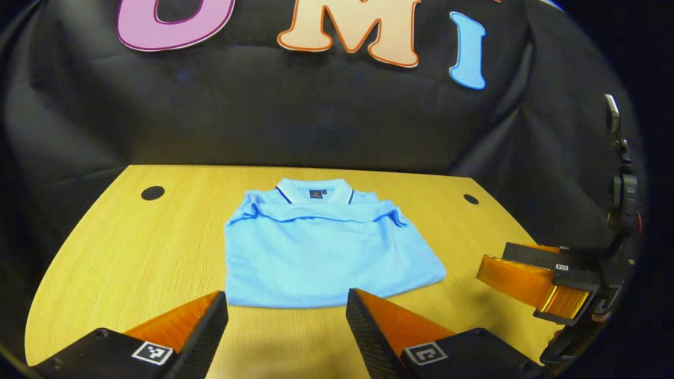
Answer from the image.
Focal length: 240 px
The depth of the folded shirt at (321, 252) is 35.4 cm.
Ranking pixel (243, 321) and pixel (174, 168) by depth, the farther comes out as pixel (174, 168).
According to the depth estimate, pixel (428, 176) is 69.1 cm from the camera.
